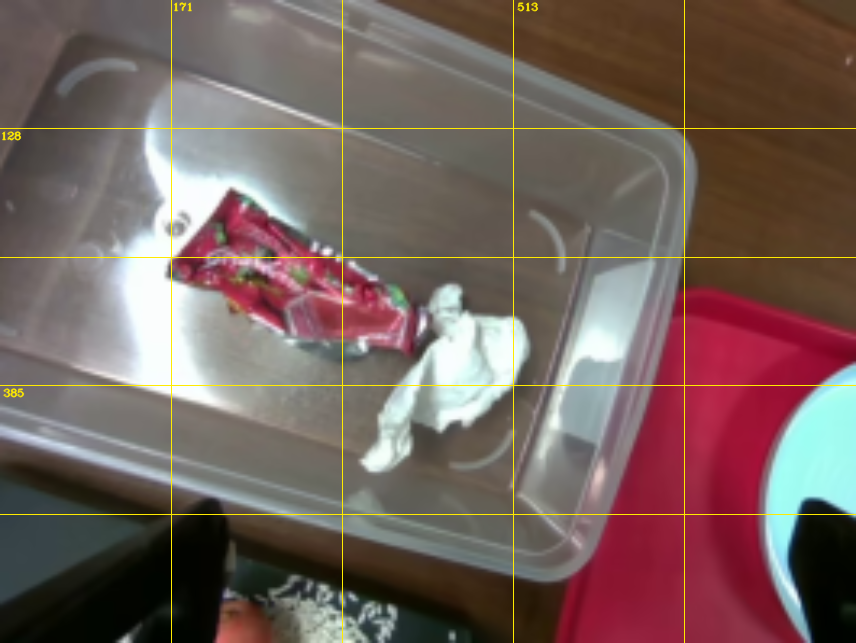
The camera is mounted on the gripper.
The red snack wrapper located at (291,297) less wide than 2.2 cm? no
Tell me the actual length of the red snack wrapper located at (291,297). 11.3 cm
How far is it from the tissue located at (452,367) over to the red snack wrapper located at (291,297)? 8.3 cm
